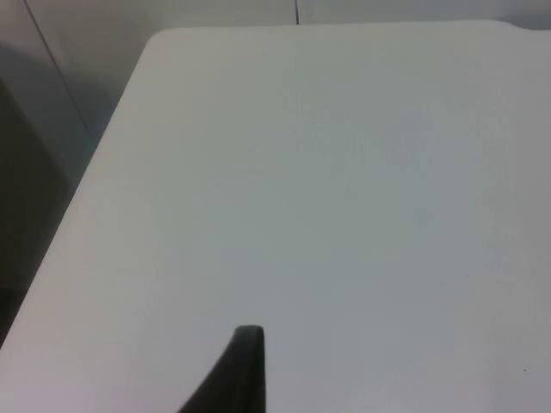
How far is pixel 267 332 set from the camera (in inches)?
17.42

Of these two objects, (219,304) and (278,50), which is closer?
(219,304)

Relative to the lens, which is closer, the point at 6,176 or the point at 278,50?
the point at 278,50

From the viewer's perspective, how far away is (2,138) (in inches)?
38.49

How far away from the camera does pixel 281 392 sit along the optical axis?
1.339ft

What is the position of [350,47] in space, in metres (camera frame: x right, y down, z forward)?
(0.096, -0.224, 0.706)

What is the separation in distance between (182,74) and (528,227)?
458 millimetres

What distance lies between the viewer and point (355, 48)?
0.703 m

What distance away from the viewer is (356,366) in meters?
0.417

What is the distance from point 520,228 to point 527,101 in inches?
7.54

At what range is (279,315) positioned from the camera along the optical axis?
0.452 m

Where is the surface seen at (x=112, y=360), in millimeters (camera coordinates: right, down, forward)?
(-137, 119, 438)

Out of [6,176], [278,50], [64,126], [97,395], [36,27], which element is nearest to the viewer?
[97,395]

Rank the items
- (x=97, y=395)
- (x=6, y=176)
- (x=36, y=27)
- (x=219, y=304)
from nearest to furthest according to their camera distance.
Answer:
(x=97, y=395) → (x=219, y=304) → (x=36, y=27) → (x=6, y=176)

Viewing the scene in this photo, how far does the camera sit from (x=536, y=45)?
0.673 m

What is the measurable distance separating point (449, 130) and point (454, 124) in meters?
0.012

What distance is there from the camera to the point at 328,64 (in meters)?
0.685

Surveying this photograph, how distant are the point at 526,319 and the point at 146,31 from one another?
0.636m

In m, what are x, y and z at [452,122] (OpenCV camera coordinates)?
(0.193, -0.104, 0.592)

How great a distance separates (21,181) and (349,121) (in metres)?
0.742

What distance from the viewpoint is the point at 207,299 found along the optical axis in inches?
18.43

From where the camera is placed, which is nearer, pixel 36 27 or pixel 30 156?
pixel 36 27

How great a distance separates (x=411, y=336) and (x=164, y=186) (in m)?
0.297
